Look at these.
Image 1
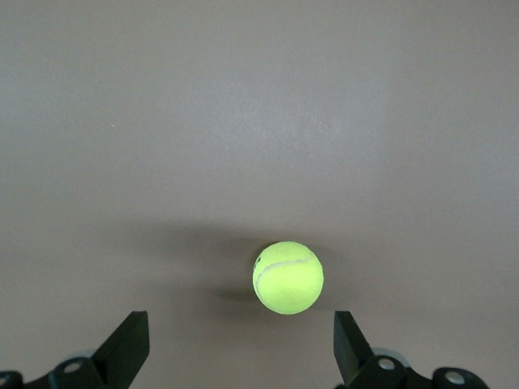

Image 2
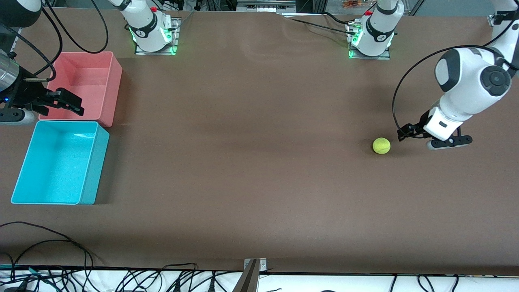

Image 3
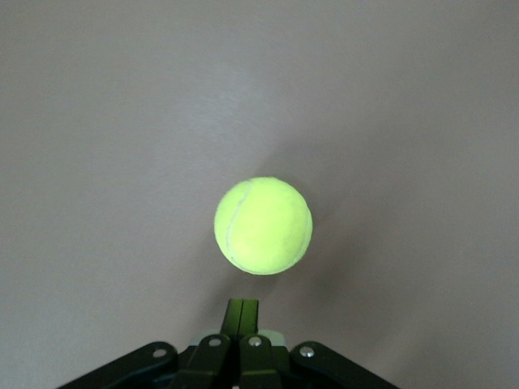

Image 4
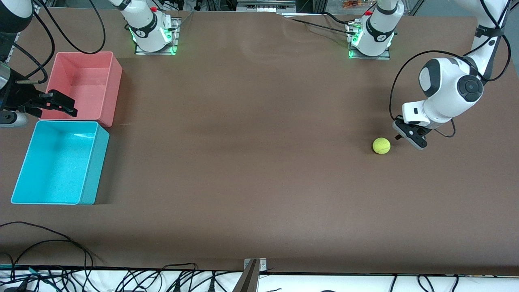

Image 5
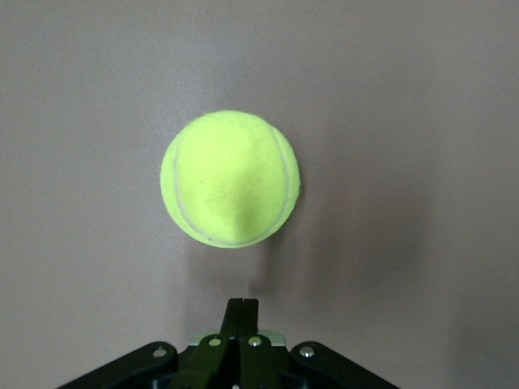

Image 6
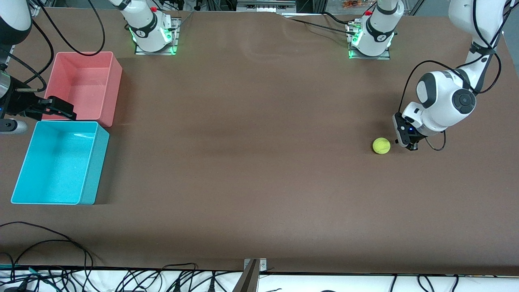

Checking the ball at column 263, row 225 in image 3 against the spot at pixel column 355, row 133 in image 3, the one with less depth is the ball at column 263, row 225 in image 3.
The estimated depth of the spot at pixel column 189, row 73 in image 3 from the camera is 0.228 m.
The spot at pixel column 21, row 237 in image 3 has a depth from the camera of 0.232 m.
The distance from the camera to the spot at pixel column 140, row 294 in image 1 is 0.321 m.
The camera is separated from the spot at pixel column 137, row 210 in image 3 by 0.236 m.
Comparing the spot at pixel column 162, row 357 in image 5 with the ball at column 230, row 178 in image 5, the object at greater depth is the ball at column 230, row 178 in image 5.
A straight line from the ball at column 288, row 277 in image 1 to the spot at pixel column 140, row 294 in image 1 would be 0.163 m long.
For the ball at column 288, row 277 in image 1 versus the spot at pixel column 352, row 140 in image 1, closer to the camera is the ball at column 288, row 277 in image 1.
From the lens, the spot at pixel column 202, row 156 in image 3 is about 0.233 m away.
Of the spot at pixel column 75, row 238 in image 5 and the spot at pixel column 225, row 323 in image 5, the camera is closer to the spot at pixel column 225, row 323 in image 5.
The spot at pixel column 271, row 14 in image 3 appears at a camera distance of 0.222 m.
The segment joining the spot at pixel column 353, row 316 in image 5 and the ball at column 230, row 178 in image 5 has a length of 0.110 m.
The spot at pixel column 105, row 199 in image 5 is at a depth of 0.172 m.
